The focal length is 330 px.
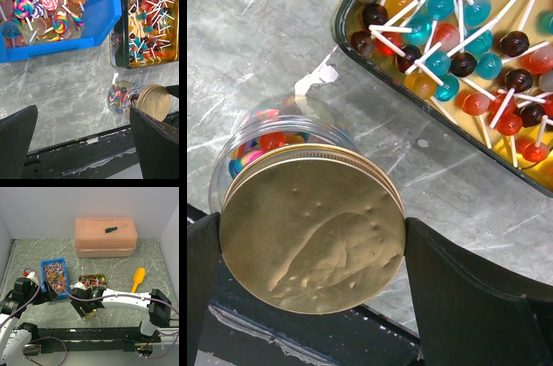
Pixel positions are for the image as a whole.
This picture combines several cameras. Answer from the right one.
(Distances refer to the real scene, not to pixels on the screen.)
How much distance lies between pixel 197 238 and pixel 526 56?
0.667 ft

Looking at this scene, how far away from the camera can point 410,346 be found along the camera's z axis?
31.9 centimetres

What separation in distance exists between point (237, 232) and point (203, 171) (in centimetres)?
10.0

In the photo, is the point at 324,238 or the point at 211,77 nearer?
the point at 324,238

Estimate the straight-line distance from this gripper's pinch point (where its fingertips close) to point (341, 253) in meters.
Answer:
0.019

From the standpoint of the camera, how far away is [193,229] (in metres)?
0.115

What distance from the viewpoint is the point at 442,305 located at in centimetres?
10.2

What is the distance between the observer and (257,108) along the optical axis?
199 mm

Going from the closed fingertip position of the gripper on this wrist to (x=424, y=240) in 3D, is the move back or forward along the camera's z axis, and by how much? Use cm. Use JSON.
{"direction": "back", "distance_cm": 2.7}

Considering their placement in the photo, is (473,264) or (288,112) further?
(288,112)

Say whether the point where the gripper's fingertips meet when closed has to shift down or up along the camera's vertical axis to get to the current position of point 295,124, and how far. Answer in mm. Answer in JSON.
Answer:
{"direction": "up", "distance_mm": 46}

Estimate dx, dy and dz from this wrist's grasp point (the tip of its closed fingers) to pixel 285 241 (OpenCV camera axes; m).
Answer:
(-0.011, 0.007, -0.009)

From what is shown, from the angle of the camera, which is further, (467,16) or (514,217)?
(514,217)

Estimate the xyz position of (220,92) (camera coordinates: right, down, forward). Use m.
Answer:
(-0.091, -0.055, 0.191)

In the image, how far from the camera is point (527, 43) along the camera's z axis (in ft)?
0.636

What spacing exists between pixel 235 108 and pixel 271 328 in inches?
7.65

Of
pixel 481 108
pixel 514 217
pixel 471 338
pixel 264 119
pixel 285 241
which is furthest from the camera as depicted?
pixel 514 217

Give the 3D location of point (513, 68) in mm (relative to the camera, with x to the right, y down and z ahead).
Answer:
(84, -69, 210)

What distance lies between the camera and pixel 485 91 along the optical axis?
8.21 inches

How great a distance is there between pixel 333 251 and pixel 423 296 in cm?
4.3

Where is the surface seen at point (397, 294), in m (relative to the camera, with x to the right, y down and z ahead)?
(0.023, 0.094, 0.287)

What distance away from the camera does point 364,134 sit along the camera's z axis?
0.719 feet

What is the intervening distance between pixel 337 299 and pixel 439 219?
129 mm

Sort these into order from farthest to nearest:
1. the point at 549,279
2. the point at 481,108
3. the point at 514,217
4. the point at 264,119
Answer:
the point at 549,279 > the point at 514,217 > the point at 481,108 > the point at 264,119

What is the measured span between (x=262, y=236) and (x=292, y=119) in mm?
63

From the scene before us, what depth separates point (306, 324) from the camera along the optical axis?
286mm

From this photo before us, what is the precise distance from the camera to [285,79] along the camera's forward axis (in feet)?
0.638
